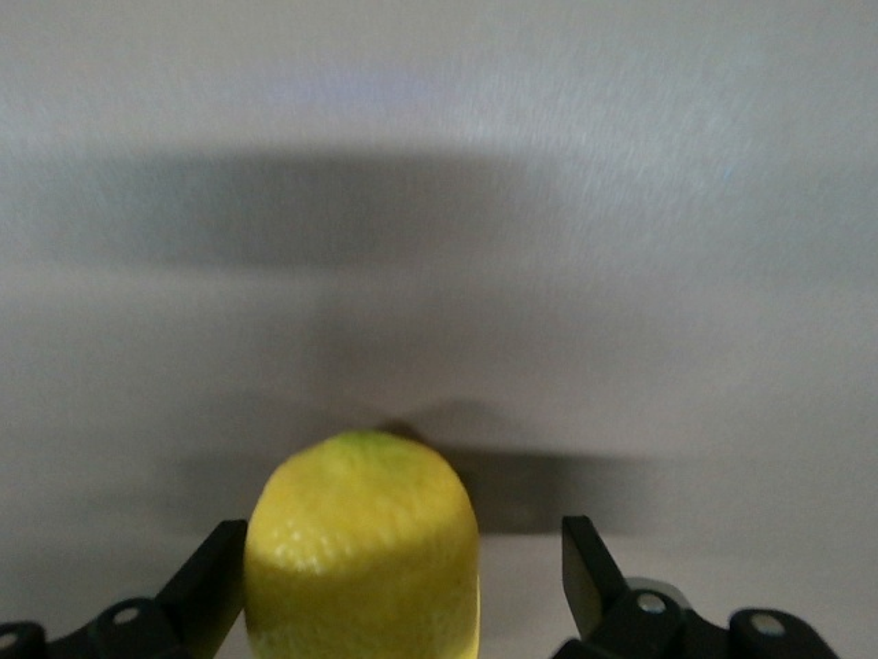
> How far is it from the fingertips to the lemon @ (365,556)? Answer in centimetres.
4.8cm
